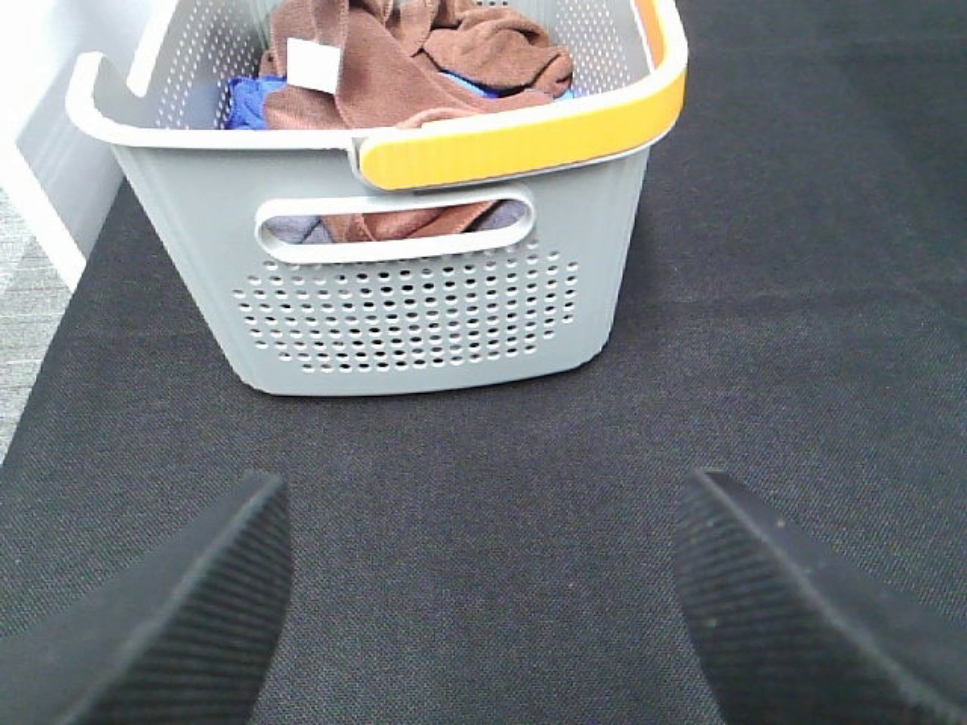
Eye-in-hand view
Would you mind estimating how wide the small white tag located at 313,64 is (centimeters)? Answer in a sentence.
Measured across, the small white tag located at 313,64 comes to 3.2 cm.
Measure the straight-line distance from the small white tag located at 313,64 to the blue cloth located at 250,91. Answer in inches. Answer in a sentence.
The blue cloth located at 250,91 lies at a distance from the small white tag located at 313,64 of about 3.2 in.
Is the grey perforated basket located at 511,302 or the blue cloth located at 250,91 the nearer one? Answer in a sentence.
Looking at the grey perforated basket located at 511,302 and the blue cloth located at 250,91, what sits nearer the lens is the grey perforated basket.
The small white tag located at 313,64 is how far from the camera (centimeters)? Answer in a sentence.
The camera sees the small white tag located at 313,64 at a depth of 44.8 cm.
